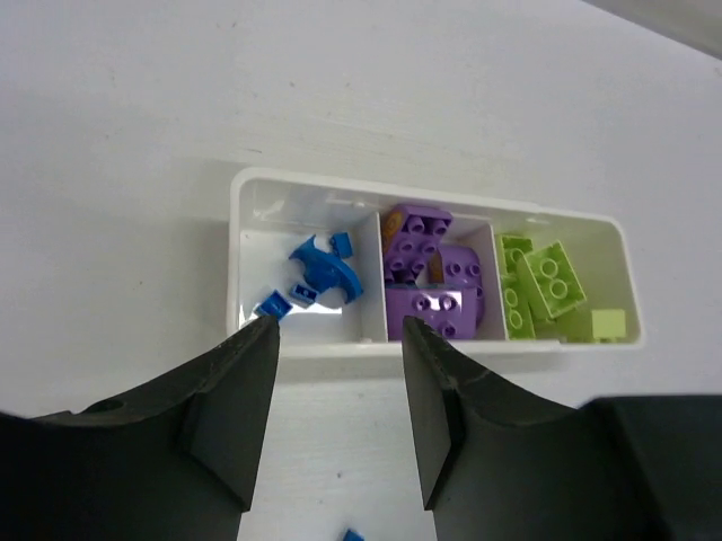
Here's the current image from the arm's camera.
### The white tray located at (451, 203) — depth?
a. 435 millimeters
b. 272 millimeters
b

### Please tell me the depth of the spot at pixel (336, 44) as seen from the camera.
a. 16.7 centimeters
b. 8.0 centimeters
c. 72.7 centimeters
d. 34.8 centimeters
d

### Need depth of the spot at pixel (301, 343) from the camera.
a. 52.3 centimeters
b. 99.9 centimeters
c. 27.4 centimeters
c

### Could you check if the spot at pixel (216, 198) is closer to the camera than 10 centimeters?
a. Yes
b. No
b

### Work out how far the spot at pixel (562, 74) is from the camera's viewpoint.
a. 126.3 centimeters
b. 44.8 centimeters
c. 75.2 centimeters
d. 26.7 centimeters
b

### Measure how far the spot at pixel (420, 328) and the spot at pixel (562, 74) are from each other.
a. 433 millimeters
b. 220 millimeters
a

